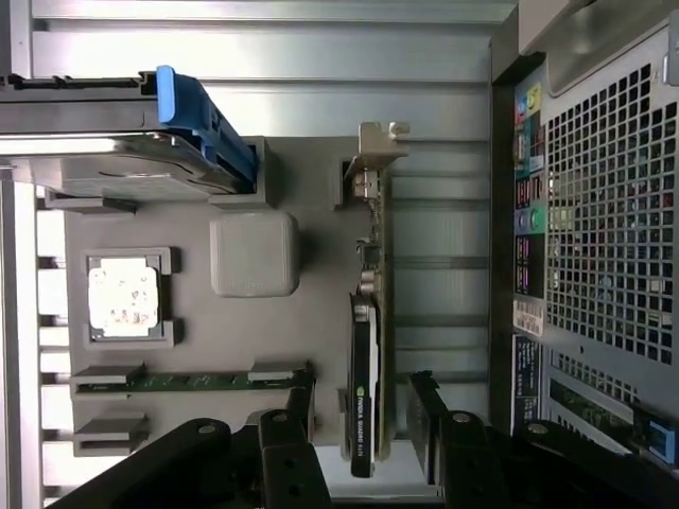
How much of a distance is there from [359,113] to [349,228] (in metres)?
0.078

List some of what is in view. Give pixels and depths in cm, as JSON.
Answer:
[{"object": "gpu", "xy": [366, 362], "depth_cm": 20.6}, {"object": "holder", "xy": [256, 330], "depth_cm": 28.3}, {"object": "memory stick", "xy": [192, 380], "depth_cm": 26.9}]

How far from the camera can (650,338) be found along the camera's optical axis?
0.154 metres

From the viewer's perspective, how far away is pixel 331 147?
0.278m

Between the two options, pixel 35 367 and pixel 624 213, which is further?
pixel 35 367

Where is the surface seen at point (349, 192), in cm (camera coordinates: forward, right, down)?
(27.5, 0.7, -4.4)

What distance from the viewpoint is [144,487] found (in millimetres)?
77

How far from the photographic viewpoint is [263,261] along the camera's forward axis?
14.0 centimetres

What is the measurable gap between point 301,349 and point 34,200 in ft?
0.687

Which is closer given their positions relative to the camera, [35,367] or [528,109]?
[528,109]

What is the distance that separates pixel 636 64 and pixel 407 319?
18.6 cm

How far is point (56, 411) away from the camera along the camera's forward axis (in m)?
0.289

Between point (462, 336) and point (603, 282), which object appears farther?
point (462, 336)

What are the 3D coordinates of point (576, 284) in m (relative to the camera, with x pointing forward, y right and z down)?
(0.202, 0.116, 0.012)

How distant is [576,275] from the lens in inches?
8.01

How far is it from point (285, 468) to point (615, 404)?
0.546 feet

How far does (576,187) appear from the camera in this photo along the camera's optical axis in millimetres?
203

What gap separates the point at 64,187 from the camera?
20.5 centimetres
